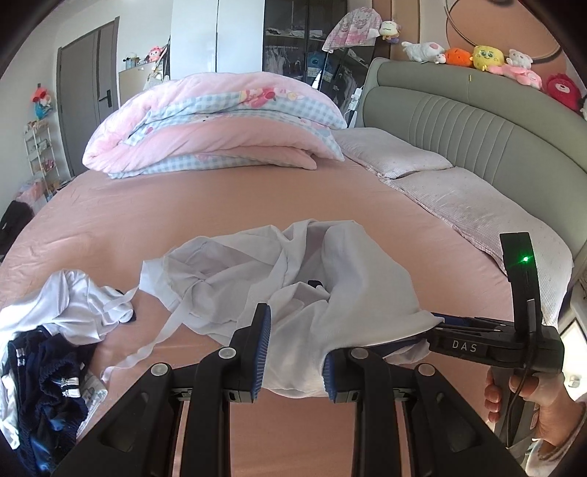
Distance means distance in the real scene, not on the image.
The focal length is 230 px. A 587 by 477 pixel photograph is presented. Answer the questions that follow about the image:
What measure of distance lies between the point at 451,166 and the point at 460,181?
0.197 meters

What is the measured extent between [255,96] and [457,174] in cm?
77.3

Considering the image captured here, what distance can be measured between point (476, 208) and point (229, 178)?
74.8 centimetres

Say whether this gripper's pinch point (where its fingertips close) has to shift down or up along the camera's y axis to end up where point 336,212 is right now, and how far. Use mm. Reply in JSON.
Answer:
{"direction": "up", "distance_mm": 124}

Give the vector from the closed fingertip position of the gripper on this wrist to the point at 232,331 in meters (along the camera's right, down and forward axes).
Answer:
(-0.071, 0.063, 0.126)

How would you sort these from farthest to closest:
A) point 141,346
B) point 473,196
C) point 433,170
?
1. point 433,170
2. point 473,196
3. point 141,346

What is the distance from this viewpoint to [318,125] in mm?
688

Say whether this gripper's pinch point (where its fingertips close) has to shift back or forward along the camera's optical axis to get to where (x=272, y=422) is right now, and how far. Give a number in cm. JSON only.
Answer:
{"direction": "forward", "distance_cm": 5.0}

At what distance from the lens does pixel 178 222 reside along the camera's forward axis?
0.459 meters

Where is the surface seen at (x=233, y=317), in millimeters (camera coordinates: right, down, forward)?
(-71, 84, 270)

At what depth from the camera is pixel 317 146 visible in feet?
2.199

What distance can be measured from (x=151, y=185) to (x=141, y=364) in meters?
0.611

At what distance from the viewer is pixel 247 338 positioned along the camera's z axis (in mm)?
88

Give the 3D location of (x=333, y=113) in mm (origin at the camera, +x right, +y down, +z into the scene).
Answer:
(154, -487, 685)

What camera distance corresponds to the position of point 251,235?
0.945 feet

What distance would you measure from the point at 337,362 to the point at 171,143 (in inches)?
28.57

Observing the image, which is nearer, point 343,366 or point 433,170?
point 343,366

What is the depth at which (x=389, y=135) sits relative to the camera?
3.348ft

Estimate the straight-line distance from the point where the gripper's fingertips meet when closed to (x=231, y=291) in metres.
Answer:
0.168

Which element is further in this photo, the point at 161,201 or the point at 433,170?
the point at 433,170

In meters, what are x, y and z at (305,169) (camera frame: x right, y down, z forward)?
(0.051, -0.273, 0.722)

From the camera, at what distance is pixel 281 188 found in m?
0.601

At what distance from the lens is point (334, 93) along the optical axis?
1.766 m

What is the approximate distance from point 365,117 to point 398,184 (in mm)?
892

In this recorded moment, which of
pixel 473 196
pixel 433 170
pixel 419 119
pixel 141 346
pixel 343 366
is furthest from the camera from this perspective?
pixel 419 119

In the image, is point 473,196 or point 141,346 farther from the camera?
point 473,196

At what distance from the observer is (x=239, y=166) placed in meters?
0.731
